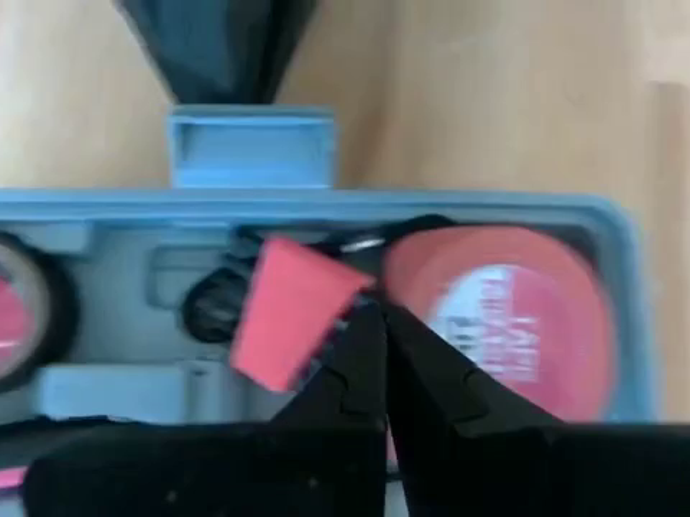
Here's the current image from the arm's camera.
I'd like the distance from the camera to the spot at pixel (522, 369). Measure in cm. A rough figure will do.

11

How far from the camera would you say the spot at pixel (250, 250) is in cm? A rough figure will do.

12

If I drew a straight line from the spot at pixel (250, 250) to the spot at pixel (74, 296), how long would it be in cm? A rough figure will do.

5

Let me know the depth of the spot at pixel (145, 91). Measure in cm. A rough figure will do.

14

